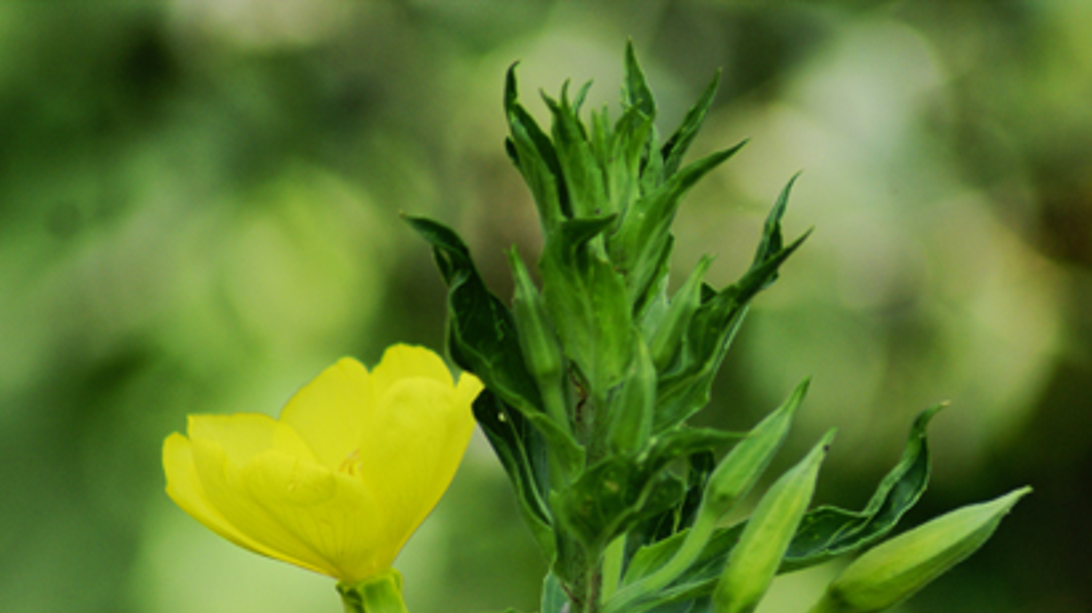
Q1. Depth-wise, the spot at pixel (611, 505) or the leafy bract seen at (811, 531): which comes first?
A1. The spot at pixel (611, 505)

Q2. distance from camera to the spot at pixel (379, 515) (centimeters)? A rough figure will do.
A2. 25 cm

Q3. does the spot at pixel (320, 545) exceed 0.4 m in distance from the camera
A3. No

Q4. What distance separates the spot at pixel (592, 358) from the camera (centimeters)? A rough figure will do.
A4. 25 cm

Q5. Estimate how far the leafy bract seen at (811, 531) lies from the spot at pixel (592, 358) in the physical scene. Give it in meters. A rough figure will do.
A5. 0.04 m

